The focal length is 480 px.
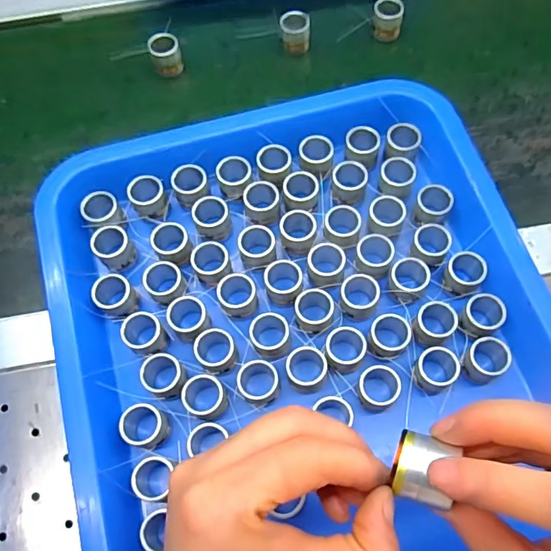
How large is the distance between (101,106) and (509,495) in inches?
16.70

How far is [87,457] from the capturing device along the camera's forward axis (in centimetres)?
26.3

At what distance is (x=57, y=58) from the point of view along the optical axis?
46.3 centimetres

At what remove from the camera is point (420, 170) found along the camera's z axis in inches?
14.84

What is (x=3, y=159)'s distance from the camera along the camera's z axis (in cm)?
41.7

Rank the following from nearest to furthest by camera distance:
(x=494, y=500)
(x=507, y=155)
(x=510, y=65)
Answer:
1. (x=494, y=500)
2. (x=507, y=155)
3. (x=510, y=65)

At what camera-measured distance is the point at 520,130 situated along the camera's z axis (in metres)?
0.40

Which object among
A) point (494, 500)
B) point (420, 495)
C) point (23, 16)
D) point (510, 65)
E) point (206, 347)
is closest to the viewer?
point (494, 500)

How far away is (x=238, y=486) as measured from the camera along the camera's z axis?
0.15 meters

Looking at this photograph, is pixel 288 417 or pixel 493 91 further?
pixel 493 91

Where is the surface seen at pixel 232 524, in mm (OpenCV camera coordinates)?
(-13, 79, 142)

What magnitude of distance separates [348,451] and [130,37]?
0.44 meters

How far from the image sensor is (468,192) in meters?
0.34

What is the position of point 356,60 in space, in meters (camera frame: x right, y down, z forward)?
(0.073, -0.182, 0.449)

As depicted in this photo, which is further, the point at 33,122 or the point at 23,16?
the point at 23,16

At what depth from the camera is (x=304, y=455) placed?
0.15 meters

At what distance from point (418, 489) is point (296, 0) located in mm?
463

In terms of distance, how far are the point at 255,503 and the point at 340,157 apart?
0.920 ft

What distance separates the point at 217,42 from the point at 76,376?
32.2 centimetres

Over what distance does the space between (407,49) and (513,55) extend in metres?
0.09

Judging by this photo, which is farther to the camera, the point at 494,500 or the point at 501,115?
the point at 501,115

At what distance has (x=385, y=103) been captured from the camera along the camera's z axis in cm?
37.1

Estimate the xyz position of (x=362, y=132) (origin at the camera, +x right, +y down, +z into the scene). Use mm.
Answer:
(65, -100, 366)
